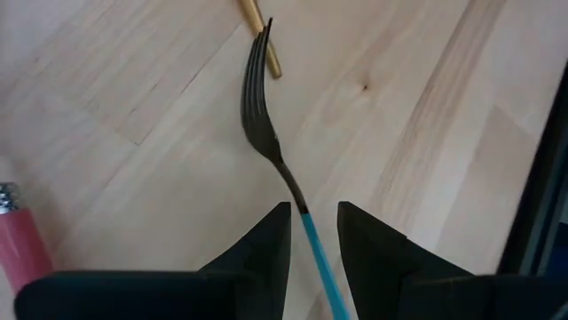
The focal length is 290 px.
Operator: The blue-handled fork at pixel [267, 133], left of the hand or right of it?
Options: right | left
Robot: left
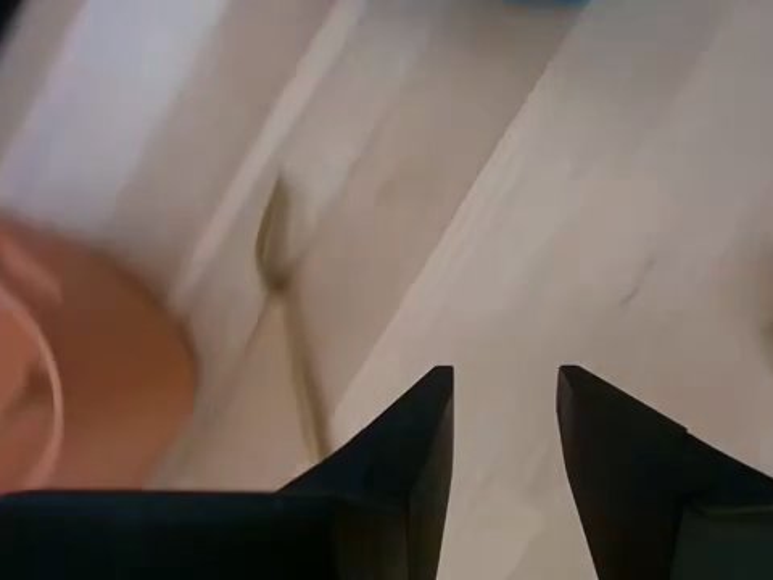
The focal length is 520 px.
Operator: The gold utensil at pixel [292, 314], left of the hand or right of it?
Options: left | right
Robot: left
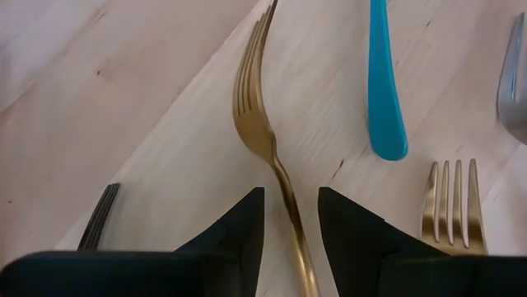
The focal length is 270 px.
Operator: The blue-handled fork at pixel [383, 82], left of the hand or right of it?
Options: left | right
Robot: right
